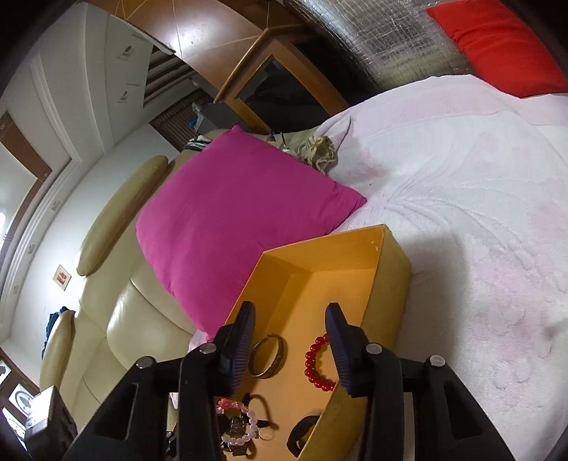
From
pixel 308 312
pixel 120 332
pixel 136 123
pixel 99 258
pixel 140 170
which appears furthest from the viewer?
pixel 136 123

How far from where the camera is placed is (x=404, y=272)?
17.9cm

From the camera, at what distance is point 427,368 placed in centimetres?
6.7

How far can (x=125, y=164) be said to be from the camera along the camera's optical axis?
2.985 meters

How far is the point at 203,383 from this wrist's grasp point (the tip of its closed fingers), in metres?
0.076

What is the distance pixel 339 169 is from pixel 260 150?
17.1cm

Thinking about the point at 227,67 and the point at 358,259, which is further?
the point at 227,67

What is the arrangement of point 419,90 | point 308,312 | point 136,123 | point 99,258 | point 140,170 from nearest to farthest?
point 308,312, point 419,90, point 99,258, point 140,170, point 136,123

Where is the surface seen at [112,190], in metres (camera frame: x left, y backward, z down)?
(3.136, -2.862, -1.074)

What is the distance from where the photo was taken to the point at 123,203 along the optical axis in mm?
544

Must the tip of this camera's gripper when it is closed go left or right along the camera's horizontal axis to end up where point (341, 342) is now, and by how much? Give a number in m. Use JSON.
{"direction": "right", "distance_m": 0.022}

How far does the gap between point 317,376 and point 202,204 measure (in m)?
0.323

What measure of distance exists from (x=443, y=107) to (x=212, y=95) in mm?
5373

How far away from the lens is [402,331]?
0.530 feet

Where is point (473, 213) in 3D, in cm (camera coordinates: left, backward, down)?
(-19.8, -16.7, -4.0)

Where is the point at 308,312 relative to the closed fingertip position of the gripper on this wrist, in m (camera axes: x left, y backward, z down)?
(-0.024, -0.133, 0.041)

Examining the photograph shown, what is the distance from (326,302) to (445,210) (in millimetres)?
178

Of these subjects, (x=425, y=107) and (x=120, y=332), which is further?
(x=120, y=332)

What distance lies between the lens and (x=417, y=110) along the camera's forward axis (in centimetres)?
28.6

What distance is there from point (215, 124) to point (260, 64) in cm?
358.4

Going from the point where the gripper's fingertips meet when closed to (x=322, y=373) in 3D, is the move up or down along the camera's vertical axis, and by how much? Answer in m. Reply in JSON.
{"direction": "down", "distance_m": 0.083}

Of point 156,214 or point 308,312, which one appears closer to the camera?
point 308,312

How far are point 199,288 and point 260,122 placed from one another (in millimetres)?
773

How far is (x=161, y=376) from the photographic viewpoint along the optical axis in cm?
6.6

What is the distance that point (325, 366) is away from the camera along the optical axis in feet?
0.628

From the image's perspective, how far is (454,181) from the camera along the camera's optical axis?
21.7cm

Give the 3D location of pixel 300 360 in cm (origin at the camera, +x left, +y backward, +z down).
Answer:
(-1.4, -21.9, 12.1)
